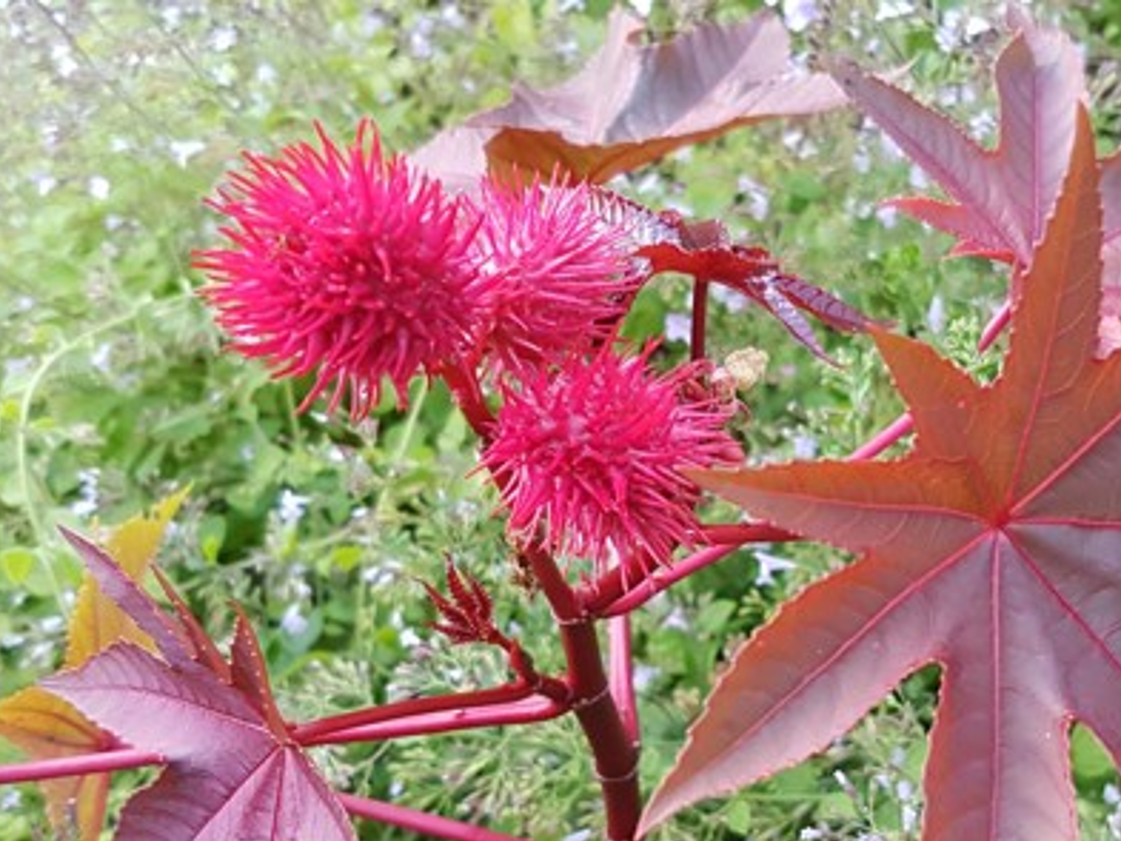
**The spiky pink seed pod at (x=343, y=269) width (meters)? Format: JSON**
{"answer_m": 0.036}

**Give the depth of the red spiny fruit cluster at (x=466, y=306) relative to the camera. In meters, please. Format: JSON**
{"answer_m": 0.295}

**Compute the depth of the spiky pink seed pod at (x=343, y=269) in camera coordinates. In meters, please. Format: JSON**
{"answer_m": 0.288}

